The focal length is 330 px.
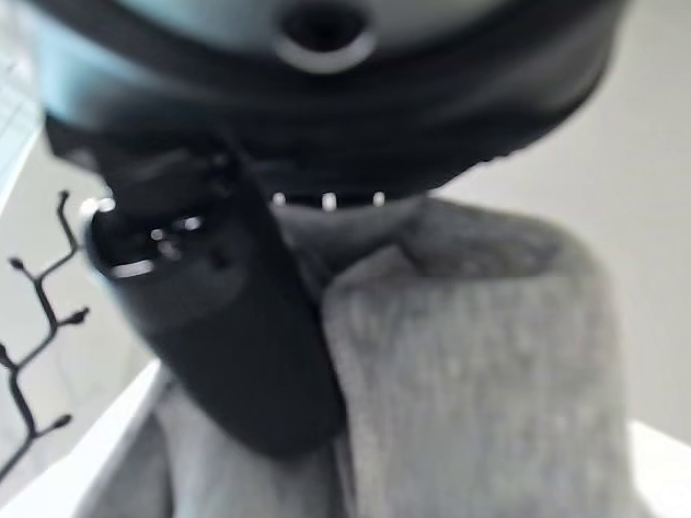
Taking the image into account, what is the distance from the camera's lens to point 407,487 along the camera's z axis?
0.068 meters

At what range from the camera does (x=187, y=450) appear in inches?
2.91

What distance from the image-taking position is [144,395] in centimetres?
7.4

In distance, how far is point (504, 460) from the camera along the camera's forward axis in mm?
65

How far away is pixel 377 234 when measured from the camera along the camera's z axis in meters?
0.082

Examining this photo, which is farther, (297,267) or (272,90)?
(297,267)

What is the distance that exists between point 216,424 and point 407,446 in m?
0.042

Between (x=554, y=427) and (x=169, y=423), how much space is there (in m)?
0.084

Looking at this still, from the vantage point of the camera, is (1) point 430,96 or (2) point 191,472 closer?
(1) point 430,96

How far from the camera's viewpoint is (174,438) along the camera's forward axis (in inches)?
2.95

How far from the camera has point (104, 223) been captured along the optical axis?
57 millimetres

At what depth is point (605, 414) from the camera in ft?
0.216

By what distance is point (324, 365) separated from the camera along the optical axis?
7.1cm

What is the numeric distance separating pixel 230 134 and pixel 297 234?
30mm

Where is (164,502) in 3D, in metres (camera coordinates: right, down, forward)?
(-0.041, 0.055, 0.072)

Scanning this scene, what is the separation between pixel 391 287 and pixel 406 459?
37 mm

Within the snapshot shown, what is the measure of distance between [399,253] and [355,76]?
0.043 metres

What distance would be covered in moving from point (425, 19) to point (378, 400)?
68 mm

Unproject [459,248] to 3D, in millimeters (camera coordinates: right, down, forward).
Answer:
(28, -3, 81)

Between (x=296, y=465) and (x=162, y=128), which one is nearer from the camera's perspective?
(x=162, y=128)

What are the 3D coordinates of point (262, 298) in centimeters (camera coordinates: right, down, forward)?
(-1.5, 0.7, 6.1)
